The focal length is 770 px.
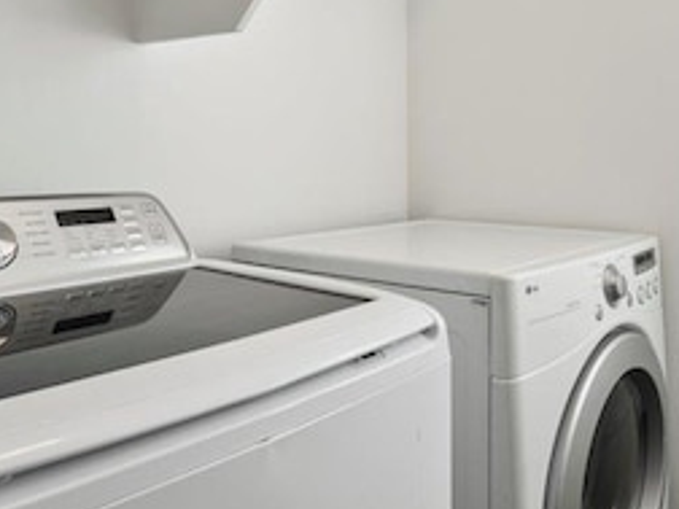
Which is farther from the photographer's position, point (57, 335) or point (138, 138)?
point (138, 138)

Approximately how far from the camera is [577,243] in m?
1.65

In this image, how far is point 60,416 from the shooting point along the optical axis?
0.71 metres

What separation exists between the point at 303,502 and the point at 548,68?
1.44 meters

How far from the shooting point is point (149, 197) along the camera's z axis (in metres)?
1.48

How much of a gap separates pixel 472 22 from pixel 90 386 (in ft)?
5.36

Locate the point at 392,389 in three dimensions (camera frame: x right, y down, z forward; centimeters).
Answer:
(7, 16, 95)

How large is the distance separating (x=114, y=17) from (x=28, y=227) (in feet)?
1.76

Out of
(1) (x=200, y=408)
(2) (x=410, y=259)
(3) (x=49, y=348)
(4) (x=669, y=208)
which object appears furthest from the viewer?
(4) (x=669, y=208)

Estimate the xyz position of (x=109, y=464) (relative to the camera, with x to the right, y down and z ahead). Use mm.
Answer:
(-184, 168, 703)

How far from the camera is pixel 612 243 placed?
1.64 m

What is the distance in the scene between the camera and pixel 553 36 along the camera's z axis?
191cm

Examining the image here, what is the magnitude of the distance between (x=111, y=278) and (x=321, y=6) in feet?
3.32

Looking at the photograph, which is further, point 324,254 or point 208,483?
point 324,254

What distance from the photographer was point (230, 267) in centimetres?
140

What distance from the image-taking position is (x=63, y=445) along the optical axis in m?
0.68

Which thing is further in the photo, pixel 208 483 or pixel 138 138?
pixel 138 138

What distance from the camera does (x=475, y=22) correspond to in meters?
2.08

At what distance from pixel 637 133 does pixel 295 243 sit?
86 cm

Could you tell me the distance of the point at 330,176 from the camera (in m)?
2.08

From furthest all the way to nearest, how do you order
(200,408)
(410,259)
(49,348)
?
(410,259), (49,348), (200,408)

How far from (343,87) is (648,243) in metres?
0.90

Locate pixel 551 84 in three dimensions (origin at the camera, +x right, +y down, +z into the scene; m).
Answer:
(0.56, -0.45, 1.94)
